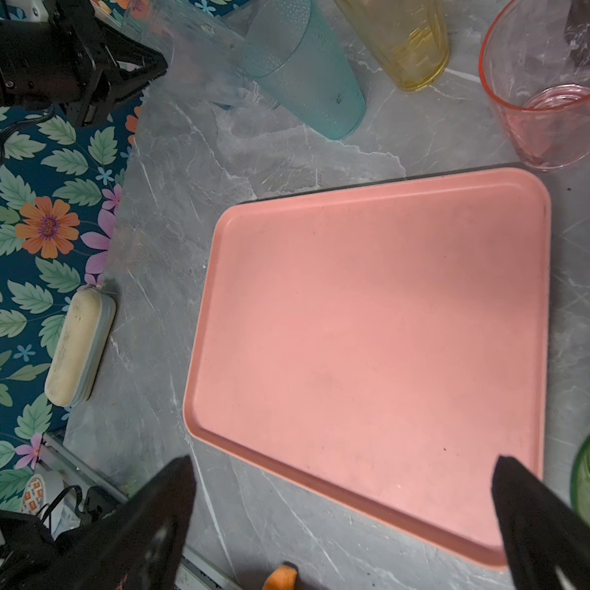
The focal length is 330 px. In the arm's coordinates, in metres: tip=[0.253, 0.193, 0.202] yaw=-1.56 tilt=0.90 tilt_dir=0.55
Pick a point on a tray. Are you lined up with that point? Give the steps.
Tray: pixel (367, 317)
Going straight down, the gripper lands at: (472, 421)
Offset right in the image ~ -0.084 m
Offset up in the image ~ 0.082 m
Image right, in the arm's axes = (cos(yaw), sin(yaw)) = (cos(-1.56), sin(-1.56)) = (0.011, -1.000)
Image up, in the arm's axes = (-sin(yaw), cos(yaw)) = (1.000, 0.011)
Move = offset right * image right + offset up * image up = -0.084 * (0.011, -1.000) + 0.082 * (1.000, 0.011) = (0.081, 0.085) m
Target = tip + move = (0.253, 0.193) + (0.081, 0.085) = (0.334, 0.278) m
Distance to move = sqrt(0.081**2 + 0.085**2) = 0.117 m
Lined up (within 0.02 m)? 0.117 >= 0.02, so no
